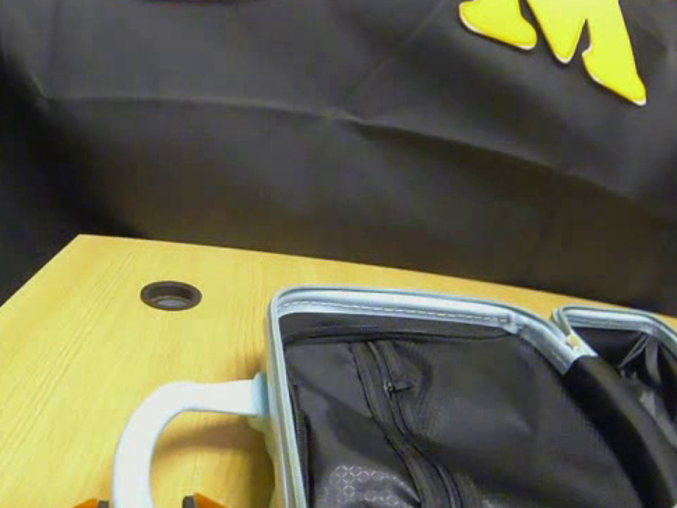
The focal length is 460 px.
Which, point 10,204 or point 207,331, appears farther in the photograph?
point 10,204

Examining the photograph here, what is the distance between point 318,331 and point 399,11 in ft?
1.35

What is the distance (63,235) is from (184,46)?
0.926ft

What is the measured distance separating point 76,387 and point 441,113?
46.9 centimetres

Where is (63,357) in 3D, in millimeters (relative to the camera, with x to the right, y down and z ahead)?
(-168, 73, 227)

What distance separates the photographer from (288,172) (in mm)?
467

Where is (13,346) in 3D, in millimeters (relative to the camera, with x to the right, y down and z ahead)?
(-206, 66, 221)

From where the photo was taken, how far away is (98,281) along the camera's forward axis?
0.34 metres

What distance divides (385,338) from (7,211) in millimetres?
434

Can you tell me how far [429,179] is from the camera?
502mm

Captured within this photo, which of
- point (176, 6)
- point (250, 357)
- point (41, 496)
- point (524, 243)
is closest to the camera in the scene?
point (41, 496)

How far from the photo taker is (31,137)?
38.3 centimetres

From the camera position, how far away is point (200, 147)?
43.6 cm

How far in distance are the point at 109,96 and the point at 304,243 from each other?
28.0 cm

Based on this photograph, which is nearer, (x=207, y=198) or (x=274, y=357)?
(x=274, y=357)

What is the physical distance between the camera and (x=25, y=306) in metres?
0.27

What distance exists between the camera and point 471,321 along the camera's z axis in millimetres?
316

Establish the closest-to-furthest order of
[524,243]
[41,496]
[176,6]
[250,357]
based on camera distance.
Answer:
1. [41,496]
2. [250,357]
3. [176,6]
4. [524,243]

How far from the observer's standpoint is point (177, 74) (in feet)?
1.33

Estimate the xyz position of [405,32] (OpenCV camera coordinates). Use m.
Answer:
(0.103, -0.277, 0.443)

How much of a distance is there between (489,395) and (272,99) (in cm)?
36.4

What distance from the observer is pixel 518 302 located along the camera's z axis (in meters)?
0.54
